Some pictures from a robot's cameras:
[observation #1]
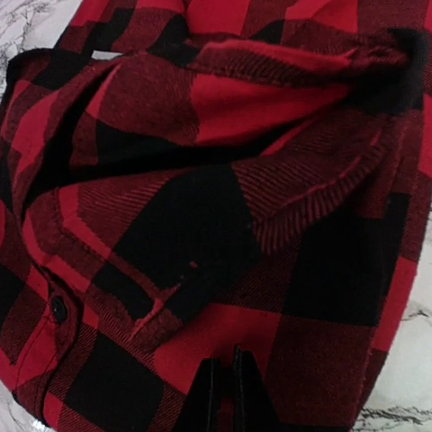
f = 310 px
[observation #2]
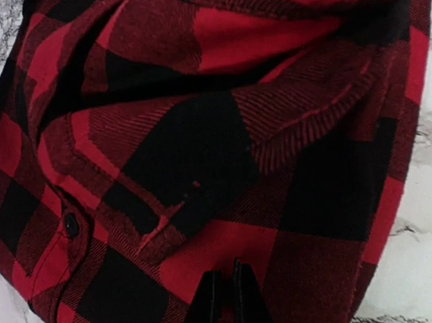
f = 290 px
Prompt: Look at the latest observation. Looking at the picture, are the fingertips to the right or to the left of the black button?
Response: right

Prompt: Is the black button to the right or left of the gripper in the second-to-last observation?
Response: left

